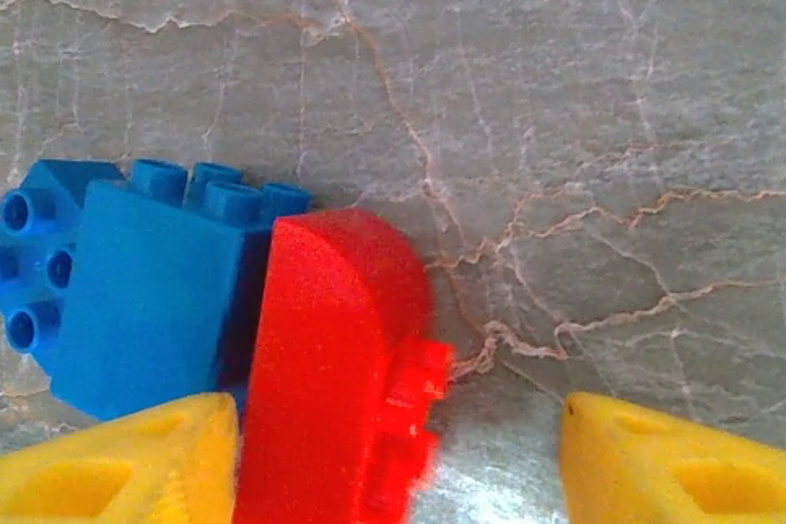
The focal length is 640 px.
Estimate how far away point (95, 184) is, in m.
0.104
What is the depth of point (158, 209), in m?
0.100
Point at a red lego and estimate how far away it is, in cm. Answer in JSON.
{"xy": [349, 376], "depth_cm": 8.8}
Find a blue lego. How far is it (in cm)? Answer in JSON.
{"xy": [132, 300], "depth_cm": 10.2}
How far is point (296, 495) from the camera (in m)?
0.090
